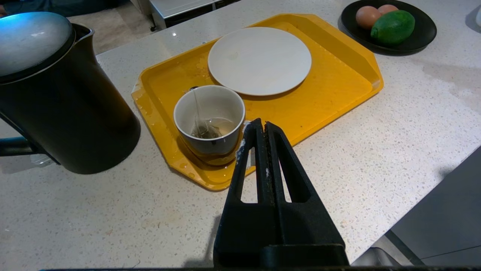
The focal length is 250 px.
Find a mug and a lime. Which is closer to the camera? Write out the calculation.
Mug: pixel (209, 112), depth ≈ 35.6 cm
Lime: pixel (392, 27), depth ≈ 48.0 cm
Comparison: 35.6 < 48.0
Closer to the camera: mug
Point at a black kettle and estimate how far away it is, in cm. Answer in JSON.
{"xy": [64, 109], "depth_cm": 28.1}
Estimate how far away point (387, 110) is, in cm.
42.9
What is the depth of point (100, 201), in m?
0.34
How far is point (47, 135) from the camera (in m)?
0.30
